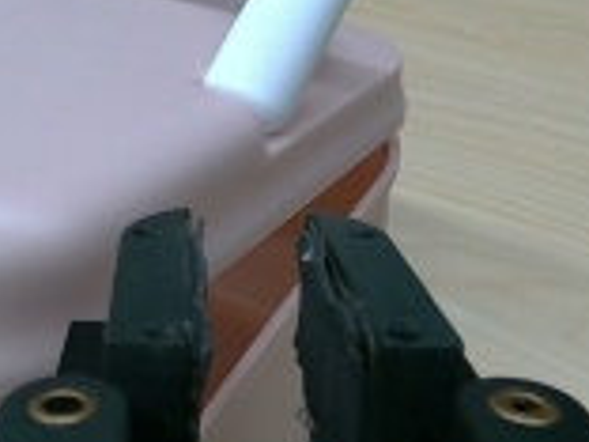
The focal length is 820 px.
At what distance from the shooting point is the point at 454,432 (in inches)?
2.93

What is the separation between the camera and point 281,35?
0.164 m

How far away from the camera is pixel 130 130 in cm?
13.9

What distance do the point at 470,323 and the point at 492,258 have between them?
0.036 meters

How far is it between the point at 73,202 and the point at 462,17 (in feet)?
1.338

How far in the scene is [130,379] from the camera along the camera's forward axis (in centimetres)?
7.4

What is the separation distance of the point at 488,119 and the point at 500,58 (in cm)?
5.3

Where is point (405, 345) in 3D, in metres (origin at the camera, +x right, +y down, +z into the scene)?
(0.010, 0.011, 0.076)

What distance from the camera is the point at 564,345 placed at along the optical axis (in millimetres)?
335

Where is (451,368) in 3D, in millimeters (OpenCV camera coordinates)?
(14, 13, 77)

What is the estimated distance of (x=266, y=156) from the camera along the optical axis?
0.165 m

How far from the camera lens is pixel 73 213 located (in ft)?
0.410

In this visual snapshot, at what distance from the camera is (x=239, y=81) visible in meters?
0.163

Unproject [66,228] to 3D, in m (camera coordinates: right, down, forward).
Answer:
(-0.035, 0.001, 0.123)

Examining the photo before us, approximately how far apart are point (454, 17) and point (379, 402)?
17.60 inches

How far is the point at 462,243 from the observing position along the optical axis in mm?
372
